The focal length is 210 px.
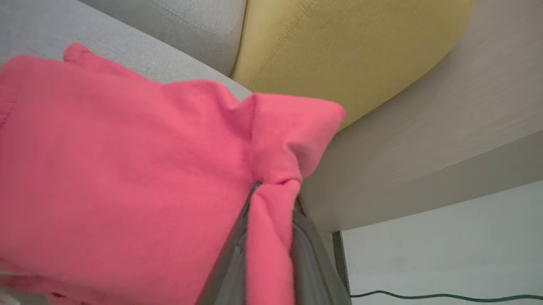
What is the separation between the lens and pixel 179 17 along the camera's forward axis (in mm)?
376

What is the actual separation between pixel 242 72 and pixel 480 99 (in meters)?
0.45

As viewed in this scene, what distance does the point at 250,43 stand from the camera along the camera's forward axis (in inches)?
16.92

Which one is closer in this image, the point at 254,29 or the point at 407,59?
the point at 407,59

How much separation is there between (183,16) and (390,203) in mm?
617

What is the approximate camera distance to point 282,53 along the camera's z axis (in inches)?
14.93

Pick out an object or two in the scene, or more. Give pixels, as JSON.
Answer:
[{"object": "garment", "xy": [127, 169]}]

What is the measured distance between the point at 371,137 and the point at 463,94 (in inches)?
7.41

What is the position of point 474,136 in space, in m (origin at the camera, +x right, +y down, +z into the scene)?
(0.349, -0.057, 0.347)

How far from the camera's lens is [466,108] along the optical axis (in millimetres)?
366

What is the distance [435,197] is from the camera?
19.43 inches

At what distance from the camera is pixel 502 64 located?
334 millimetres

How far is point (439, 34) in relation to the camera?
0.34 metres

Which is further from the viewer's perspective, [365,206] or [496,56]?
[365,206]

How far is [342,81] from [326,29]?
10.6 centimetres

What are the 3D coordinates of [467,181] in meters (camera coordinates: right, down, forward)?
(0.408, 0.026, 0.422)

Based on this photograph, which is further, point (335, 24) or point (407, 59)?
point (407, 59)

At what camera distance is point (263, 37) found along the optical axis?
0.39m
